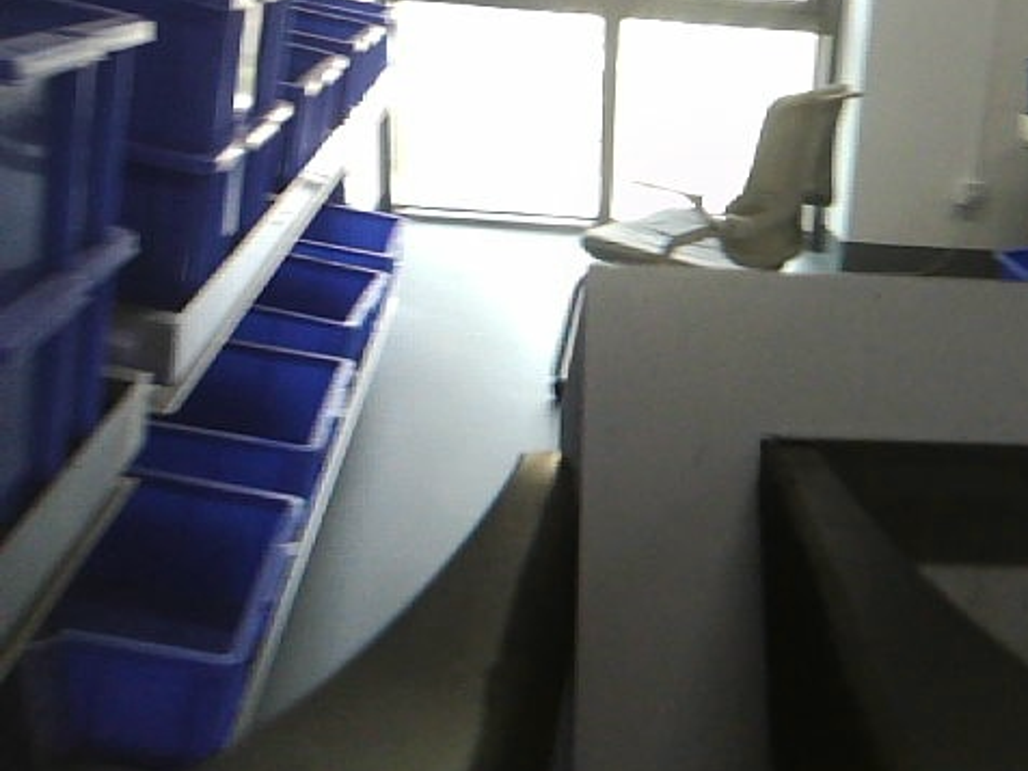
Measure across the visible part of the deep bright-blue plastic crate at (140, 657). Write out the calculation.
Actual size ≈ 37.2 cm
Endpoints: (105, 760), (201, 482)
Apparent size = sqrt((201 - 105)^2 + (760 - 482)^2) = 294 px
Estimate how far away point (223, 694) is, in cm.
120.8
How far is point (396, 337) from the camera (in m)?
3.131
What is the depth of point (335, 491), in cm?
229.7
